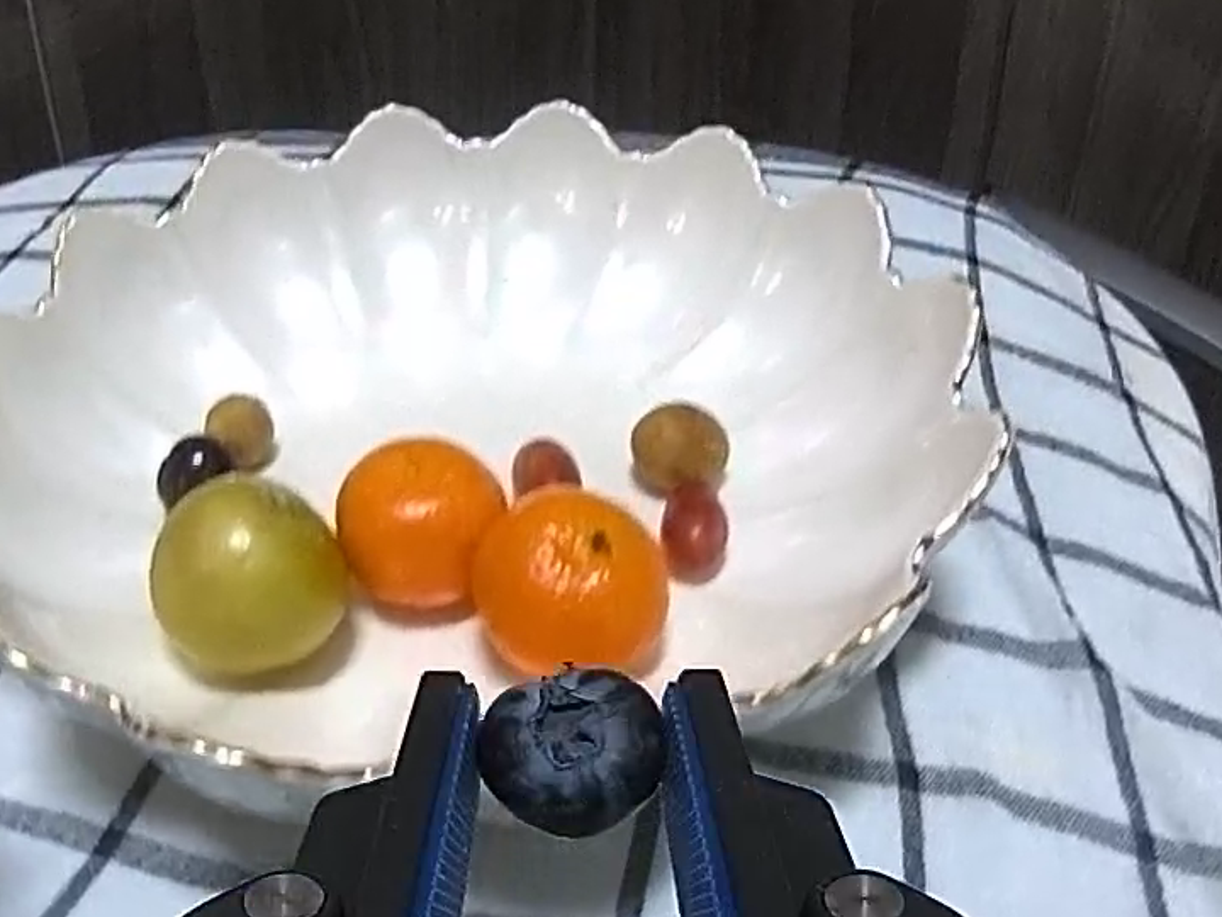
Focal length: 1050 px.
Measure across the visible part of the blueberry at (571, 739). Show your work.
Real size ≈ 2.0 cm
Edge pixels: (571, 669), (571, 838)
Size in pixels = 838 − 669 = 169 px
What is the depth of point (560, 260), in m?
0.369
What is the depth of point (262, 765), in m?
0.157
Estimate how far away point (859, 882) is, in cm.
8.0
